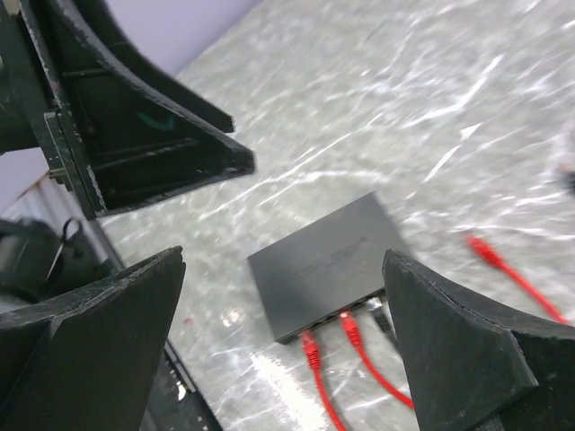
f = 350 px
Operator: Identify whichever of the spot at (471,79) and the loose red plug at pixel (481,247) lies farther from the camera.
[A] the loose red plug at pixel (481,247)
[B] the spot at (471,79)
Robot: B
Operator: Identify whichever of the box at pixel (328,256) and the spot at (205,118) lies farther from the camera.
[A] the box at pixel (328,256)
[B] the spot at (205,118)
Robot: A
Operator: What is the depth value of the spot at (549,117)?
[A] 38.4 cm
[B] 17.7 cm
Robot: A
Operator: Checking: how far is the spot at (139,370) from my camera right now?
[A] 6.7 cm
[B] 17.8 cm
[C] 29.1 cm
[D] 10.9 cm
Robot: D
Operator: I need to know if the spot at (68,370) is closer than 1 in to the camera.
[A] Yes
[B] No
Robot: B
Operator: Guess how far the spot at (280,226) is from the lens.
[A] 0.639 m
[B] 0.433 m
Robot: B
